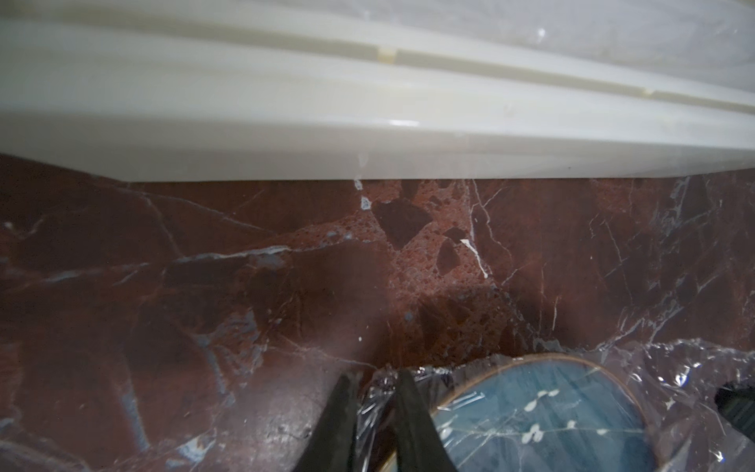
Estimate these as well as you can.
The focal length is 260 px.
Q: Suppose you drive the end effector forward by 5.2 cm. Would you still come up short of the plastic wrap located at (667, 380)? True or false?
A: True.
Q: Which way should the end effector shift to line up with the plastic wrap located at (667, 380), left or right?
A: Right.
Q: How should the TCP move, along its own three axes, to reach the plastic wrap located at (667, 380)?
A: Right 23.0 cm, down 10.3 cm, forward 7.5 cm.
